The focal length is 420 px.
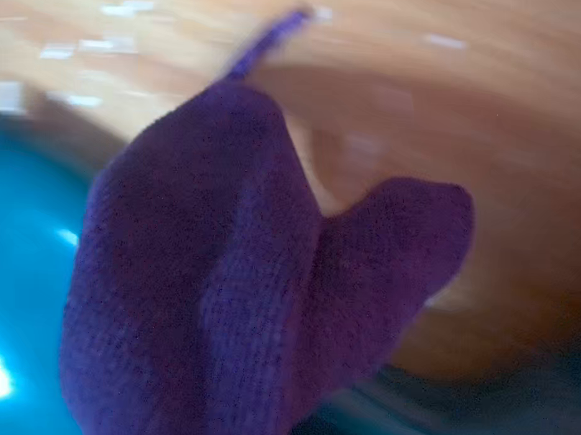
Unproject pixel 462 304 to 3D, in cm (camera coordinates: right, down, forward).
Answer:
(6.1, 2.8, 17.2)

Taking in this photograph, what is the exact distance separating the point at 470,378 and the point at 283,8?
0.486 ft

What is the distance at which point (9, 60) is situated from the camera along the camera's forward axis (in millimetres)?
162

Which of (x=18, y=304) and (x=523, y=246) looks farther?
(x=523, y=246)

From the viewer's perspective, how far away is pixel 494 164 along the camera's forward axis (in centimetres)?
16.7

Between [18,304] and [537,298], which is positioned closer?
[18,304]

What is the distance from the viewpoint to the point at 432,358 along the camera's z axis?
17.4cm

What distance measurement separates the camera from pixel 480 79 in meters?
0.164

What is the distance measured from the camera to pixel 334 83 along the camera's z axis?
0.535 ft

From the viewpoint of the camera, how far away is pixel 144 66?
0.162 meters

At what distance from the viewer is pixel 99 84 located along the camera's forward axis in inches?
6.41

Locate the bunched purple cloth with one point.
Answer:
(204, 295)

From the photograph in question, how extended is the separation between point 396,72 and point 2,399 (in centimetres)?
19.1

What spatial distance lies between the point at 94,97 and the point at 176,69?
38 millimetres

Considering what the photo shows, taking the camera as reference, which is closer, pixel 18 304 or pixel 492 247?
pixel 18 304

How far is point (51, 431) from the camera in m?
0.153

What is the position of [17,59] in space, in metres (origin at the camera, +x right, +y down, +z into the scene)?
(-0.121, -0.065, 0.162)

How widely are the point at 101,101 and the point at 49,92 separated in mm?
25
